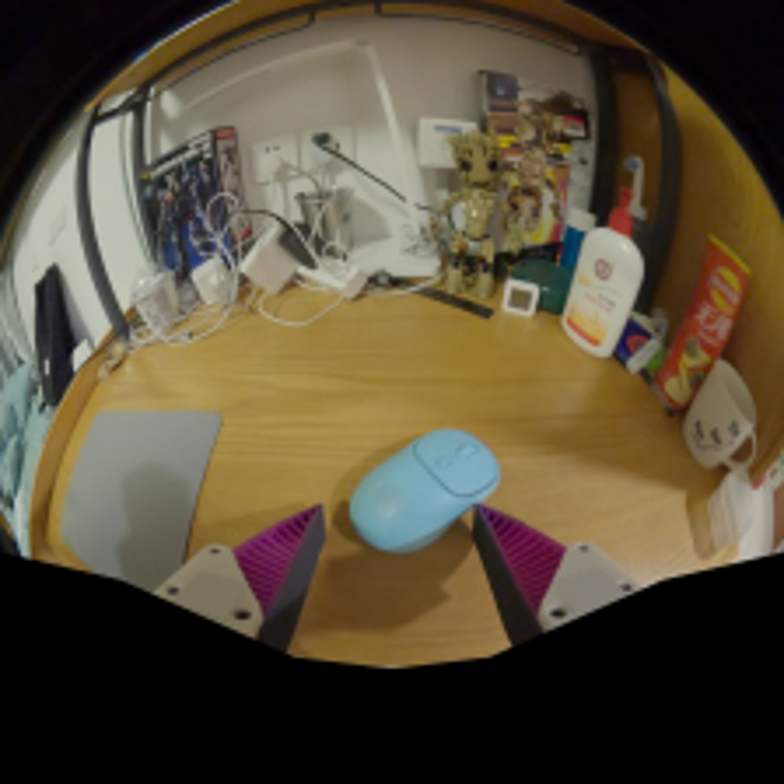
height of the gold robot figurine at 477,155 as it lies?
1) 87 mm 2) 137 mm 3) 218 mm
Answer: 3)
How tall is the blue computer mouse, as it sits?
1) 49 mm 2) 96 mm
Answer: 1)
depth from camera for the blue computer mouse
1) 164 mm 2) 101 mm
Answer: 1)
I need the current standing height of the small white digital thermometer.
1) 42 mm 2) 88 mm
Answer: 1)
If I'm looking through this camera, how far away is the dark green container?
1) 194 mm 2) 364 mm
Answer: 2)
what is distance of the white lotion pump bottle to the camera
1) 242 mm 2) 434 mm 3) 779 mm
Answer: 1)
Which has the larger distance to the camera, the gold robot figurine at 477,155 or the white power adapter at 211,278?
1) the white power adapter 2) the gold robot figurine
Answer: 1)
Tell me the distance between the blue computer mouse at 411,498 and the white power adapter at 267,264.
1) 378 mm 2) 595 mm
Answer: 1)
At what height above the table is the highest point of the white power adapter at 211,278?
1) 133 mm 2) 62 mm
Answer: 2)
